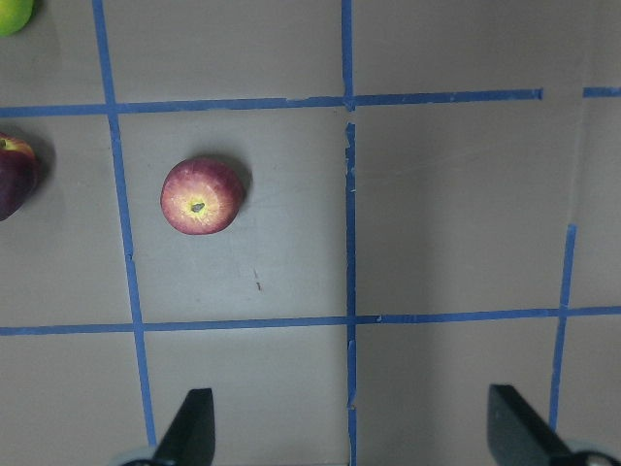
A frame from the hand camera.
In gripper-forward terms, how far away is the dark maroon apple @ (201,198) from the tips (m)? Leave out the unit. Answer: 0.257
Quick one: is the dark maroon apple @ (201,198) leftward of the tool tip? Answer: yes
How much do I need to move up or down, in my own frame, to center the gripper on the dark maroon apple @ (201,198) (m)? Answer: up 0.062
